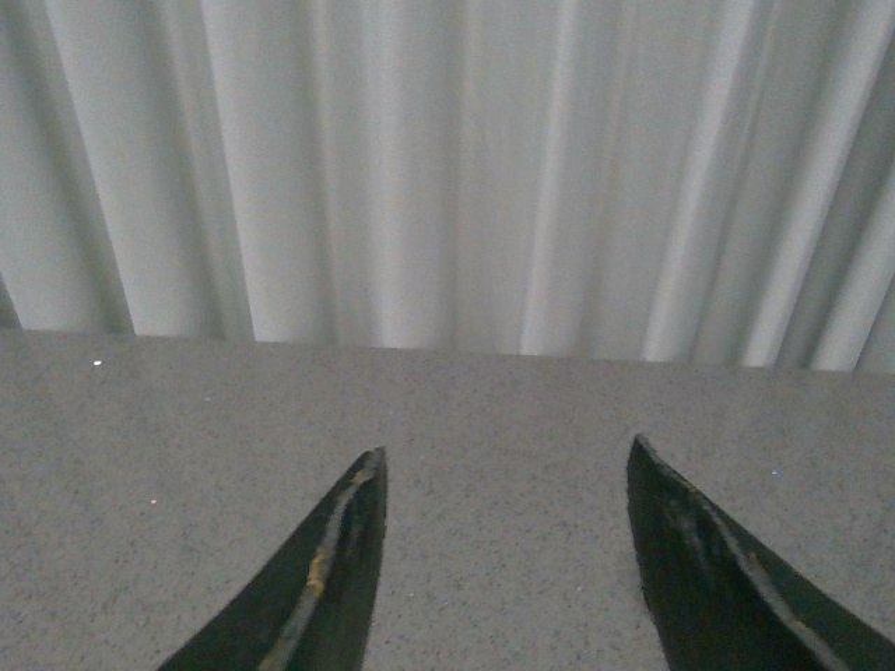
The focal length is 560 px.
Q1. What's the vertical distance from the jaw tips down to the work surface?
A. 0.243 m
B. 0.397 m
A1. A

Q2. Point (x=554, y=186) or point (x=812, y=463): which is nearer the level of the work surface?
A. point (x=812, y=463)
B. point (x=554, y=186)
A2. A

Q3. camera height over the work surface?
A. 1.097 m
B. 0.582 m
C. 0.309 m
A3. C

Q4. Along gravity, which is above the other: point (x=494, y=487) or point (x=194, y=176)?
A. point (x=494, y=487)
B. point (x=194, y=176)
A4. B

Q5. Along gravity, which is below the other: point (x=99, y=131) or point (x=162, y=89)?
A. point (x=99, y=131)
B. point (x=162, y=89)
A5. A

